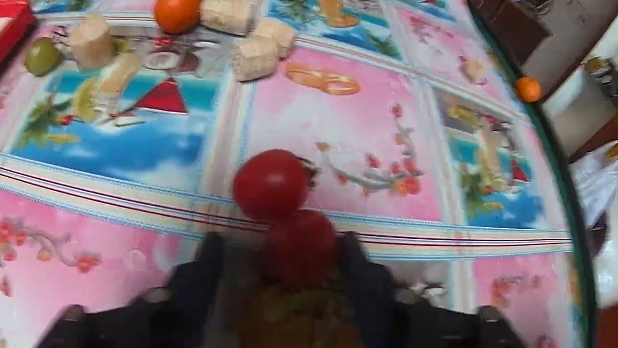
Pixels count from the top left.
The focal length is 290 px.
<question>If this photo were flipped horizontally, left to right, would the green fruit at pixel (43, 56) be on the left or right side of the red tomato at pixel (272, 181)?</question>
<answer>Right</answer>
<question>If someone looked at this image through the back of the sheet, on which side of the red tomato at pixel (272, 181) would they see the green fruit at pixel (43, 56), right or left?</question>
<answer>Right</answer>
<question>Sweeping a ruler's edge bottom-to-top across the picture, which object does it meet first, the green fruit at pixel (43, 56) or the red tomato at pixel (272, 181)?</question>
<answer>The red tomato</answer>
